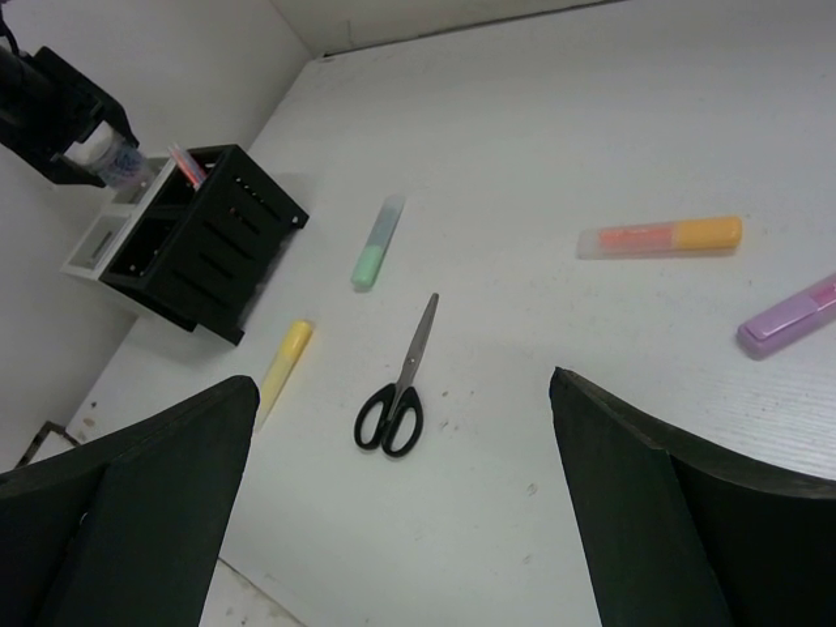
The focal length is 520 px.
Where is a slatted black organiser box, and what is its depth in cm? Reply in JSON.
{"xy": [201, 247], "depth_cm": 54.2}
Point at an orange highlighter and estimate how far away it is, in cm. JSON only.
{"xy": [709, 234], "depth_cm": 37.3}
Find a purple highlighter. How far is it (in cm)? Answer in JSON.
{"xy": [797, 316], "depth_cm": 32.1}
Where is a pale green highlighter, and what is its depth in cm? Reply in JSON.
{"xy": [367, 268], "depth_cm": 53.2}
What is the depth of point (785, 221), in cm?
36.7
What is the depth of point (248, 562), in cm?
44.4
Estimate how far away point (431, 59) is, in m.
0.703
